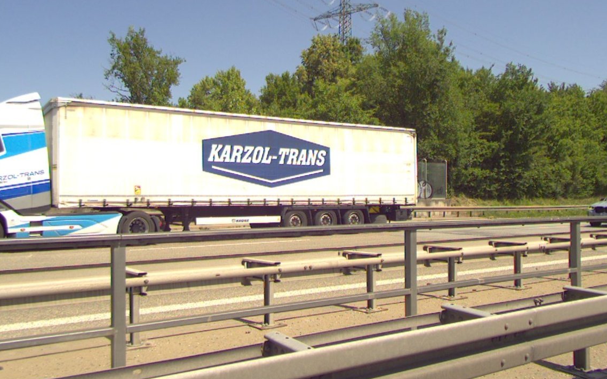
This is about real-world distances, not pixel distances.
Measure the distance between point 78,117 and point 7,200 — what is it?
276 centimetres

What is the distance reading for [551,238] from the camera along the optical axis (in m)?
7.78

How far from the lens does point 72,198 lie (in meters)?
13.8

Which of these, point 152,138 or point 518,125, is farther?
point 518,125

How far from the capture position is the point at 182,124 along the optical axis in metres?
15.6

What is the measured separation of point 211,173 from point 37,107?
209 inches

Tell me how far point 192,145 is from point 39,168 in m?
4.41

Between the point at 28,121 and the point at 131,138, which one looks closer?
the point at 28,121

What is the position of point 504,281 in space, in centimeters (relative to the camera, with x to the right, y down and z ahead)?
(267, 119, 735)

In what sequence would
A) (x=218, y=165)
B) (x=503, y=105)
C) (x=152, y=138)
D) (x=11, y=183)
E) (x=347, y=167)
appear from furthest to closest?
(x=503, y=105) → (x=347, y=167) → (x=218, y=165) → (x=152, y=138) → (x=11, y=183)

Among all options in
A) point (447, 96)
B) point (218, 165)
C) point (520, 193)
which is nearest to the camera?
point (218, 165)

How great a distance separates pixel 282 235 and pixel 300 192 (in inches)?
80.2

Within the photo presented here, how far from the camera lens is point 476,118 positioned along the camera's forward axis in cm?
4554

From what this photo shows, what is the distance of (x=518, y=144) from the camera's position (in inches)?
1782

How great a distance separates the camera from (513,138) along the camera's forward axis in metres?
45.0

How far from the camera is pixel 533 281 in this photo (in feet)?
23.9

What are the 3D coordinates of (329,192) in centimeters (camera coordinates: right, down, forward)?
(91, 9, 1891)

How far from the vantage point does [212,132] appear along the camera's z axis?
16.1 m

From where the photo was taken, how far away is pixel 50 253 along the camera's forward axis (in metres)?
11.4

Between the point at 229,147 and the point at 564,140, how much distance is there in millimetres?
42108

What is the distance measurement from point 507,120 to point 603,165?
2062 centimetres

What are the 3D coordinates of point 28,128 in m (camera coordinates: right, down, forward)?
(-7.17, -1.52, 13.09)

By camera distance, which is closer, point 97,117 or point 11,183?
point 11,183
